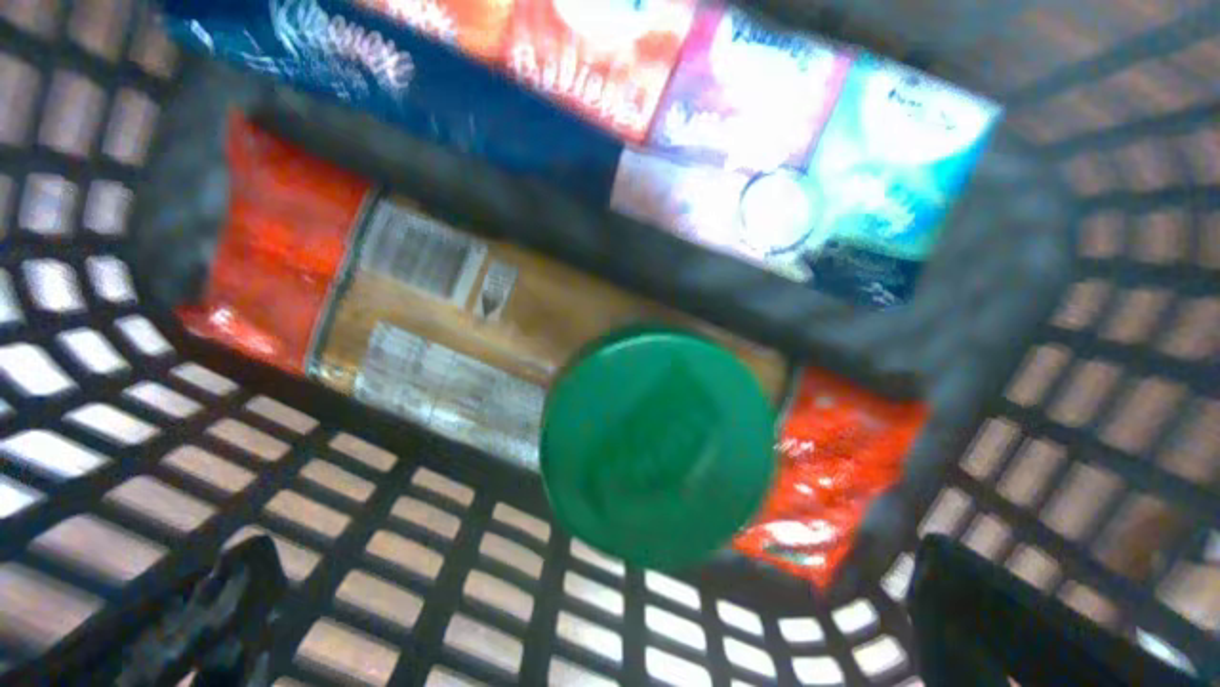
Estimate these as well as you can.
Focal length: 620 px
How far should the jaws open to grab the green cap near (x=658, y=420), in cm? Roughly is fine. about 6 centimetres
